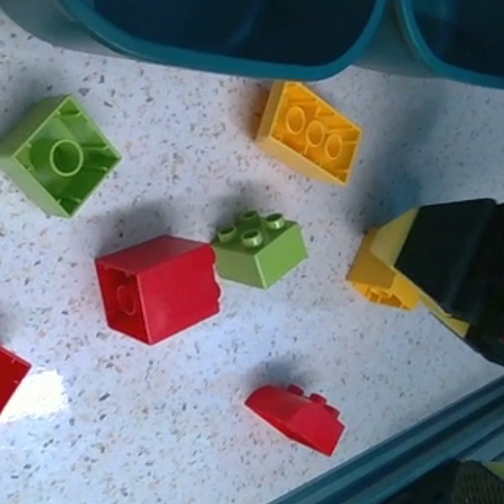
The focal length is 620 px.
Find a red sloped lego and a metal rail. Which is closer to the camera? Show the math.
Red sloped lego: pixel (296, 418), depth ≈ 31.5 cm
Metal rail: pixel (312, 496), depth ≈ 38.6 cm
Comparison: 31.5 < 38.6
Closer to the camera: red sloped lego
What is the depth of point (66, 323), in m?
0.254
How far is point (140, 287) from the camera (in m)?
0.236
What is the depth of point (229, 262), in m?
0.290
